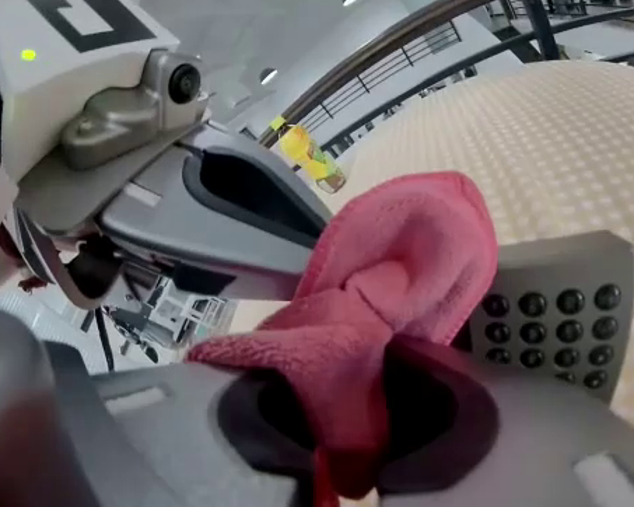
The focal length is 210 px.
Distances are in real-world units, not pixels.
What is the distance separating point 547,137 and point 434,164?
0.536ft

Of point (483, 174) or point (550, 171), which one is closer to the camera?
point (550, 171)

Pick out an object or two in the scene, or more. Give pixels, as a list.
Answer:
- pink cloth [391,265]

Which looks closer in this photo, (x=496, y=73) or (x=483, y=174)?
(x=483, y=174)

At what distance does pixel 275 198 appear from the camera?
11.0 centimetres

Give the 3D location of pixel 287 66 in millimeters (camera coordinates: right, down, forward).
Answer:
(-1057, -4906, 4539)

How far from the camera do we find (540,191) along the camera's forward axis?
121mm

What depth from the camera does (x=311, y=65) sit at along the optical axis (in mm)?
4507

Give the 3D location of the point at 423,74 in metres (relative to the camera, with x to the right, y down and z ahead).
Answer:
(2.494, -4.557, 3.809)

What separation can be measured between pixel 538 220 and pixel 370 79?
674.5 cm

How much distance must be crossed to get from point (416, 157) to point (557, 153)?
0.230m

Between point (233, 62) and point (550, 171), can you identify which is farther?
point (233, 62)

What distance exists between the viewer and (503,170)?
0.542ft

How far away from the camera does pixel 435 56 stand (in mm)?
3399

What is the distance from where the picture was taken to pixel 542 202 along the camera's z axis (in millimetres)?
117

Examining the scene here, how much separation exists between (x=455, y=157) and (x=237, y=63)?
5.489m

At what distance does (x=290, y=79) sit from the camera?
4879 mm

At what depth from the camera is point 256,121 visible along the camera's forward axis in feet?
18.243
